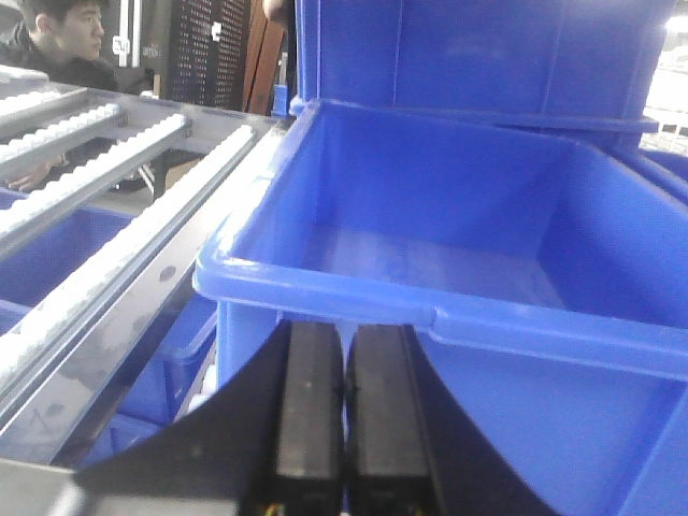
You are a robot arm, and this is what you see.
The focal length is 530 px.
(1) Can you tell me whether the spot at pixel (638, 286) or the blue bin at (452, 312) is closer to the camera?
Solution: blue bin at (452, 312)
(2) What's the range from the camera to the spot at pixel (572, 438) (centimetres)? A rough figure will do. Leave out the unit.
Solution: 28
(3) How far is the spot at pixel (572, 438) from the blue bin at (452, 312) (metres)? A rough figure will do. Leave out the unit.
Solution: 0.10
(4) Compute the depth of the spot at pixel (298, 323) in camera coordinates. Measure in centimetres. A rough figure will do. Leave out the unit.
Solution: 11
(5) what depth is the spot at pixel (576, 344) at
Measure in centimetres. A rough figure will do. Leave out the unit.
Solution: 24
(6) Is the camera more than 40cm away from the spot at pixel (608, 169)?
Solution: Yes
